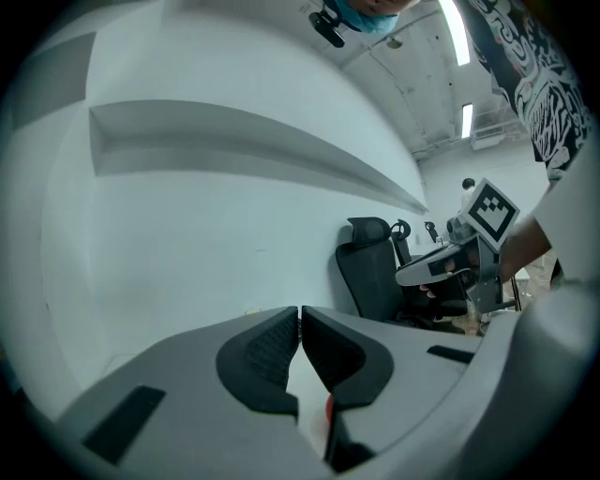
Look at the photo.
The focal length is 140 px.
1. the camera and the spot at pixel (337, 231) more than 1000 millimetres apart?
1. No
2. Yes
1
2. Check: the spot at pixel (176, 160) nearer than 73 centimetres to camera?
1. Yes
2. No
1
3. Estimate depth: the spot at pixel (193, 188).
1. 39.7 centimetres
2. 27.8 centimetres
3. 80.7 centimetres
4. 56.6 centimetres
1
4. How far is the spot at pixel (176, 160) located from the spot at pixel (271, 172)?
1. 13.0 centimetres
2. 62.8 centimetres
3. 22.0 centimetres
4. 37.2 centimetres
4
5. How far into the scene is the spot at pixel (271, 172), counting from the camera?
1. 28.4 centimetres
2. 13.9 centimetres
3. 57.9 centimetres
3
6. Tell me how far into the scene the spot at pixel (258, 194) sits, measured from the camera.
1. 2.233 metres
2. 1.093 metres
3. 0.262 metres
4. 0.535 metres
4
